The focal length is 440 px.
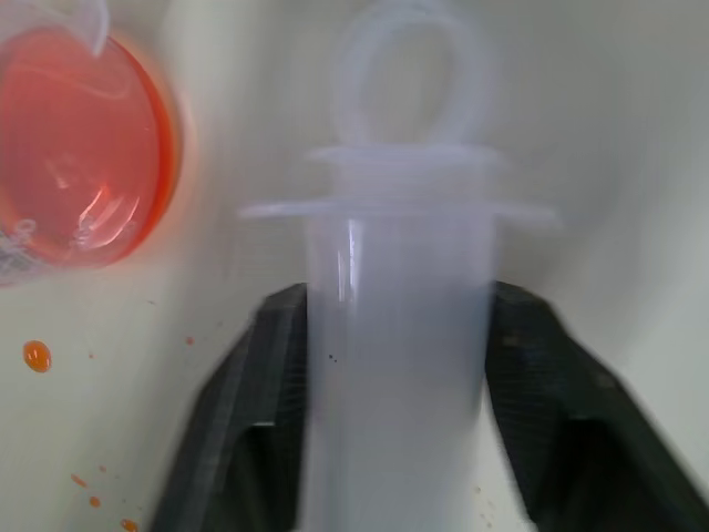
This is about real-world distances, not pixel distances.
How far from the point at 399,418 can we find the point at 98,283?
9.6 cm

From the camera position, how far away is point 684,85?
83 millimetres

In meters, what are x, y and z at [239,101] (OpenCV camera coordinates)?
(-0.026, -0.039, 0.105)

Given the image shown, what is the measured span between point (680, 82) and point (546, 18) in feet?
0.094

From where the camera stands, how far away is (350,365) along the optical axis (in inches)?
3.33

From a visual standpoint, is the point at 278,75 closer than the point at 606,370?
No

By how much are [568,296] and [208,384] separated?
69 mm

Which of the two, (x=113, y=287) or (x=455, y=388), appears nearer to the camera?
(x=455, y=388)

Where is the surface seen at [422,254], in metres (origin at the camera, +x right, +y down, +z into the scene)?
(0.014, -0.002, 0.080)

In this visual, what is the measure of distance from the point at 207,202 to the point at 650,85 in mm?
100

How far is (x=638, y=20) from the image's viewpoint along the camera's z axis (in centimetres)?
8.4

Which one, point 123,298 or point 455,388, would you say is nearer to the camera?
point 455,388

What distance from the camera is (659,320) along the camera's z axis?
0.290 feet

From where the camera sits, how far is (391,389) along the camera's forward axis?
8.4 cm

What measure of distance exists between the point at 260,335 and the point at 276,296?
0.011m

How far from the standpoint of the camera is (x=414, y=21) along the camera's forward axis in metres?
0.081

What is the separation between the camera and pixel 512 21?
81 mm

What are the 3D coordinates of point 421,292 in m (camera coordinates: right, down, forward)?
(0.013, 0.005, 0.081)

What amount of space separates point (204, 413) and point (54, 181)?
0.276 ft

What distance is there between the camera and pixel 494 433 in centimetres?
9.0

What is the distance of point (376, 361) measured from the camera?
84 millimetres
